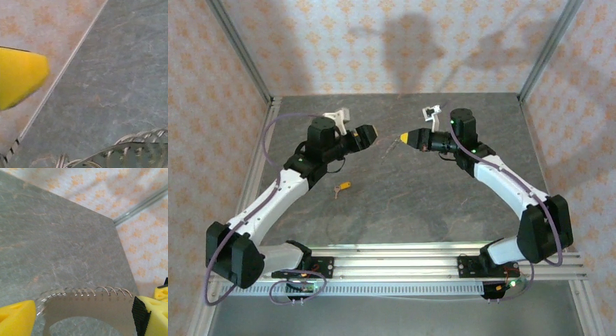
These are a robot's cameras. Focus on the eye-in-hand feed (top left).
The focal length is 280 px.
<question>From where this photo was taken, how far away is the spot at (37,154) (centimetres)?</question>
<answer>Maybe 60.9 centimetres.</answer>
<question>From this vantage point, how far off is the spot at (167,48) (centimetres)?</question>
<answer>It's roughly 46.6 centimetres from the lens.</answer>
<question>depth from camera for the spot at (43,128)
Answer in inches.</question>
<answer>It's 25.2 inches away.</answer>
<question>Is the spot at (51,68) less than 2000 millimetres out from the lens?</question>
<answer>Yes</answer>
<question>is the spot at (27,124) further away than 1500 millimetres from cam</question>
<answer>No</answer>
